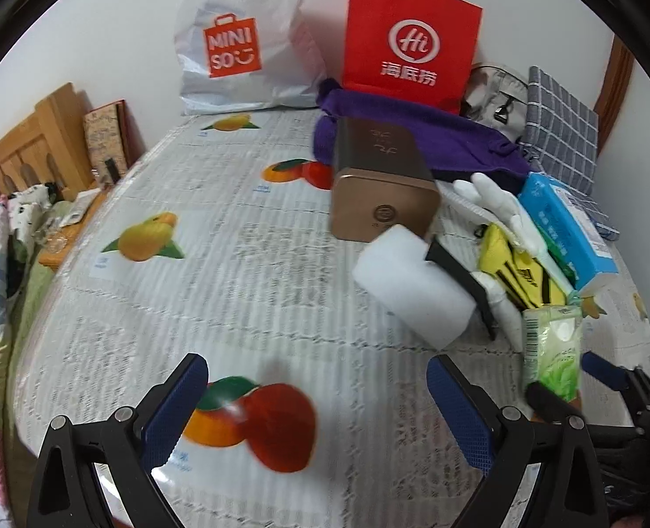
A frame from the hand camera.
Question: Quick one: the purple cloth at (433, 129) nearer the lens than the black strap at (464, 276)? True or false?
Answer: False

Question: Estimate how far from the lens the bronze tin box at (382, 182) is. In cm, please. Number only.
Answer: 17.9

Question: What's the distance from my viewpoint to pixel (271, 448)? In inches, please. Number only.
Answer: 4.8

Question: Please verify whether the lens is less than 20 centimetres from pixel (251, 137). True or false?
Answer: False

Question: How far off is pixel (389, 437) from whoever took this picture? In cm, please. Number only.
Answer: 13.0

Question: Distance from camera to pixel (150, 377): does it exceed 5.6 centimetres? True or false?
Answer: True

